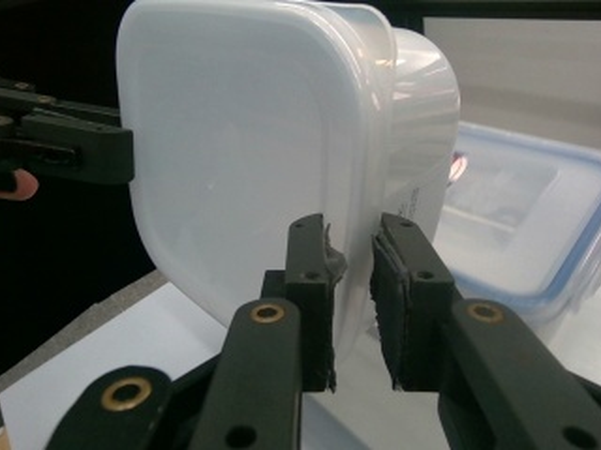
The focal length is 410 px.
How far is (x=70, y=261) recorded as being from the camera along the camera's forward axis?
3.943 ft

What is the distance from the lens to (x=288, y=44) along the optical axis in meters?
0.102

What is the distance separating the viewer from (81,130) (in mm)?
164

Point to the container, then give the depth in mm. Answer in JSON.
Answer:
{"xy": [237, 160], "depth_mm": 147}

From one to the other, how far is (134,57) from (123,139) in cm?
3.3

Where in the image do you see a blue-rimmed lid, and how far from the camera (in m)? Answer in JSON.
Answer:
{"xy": [526, 225], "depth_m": 0.182}

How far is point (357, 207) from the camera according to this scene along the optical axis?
0.336ft

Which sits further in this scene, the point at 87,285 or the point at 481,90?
the point at 481,90

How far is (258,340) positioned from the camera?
2.41 inches

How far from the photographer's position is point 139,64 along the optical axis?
166 mm

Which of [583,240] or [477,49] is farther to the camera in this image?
[477,49]

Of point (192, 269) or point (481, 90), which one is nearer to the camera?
point (192, 269)

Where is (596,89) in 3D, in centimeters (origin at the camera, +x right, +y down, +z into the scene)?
(102.1, -47.0, 136.0)

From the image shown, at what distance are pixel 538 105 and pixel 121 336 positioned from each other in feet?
5.384

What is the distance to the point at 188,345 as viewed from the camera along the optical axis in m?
0.513

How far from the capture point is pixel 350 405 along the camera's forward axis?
39.3 centimetres

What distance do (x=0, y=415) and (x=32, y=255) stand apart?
0.722 metres

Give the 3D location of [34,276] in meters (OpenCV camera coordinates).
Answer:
(-0.737, 0.144, 1.154)

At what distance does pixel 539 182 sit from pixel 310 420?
31.5 centimetres
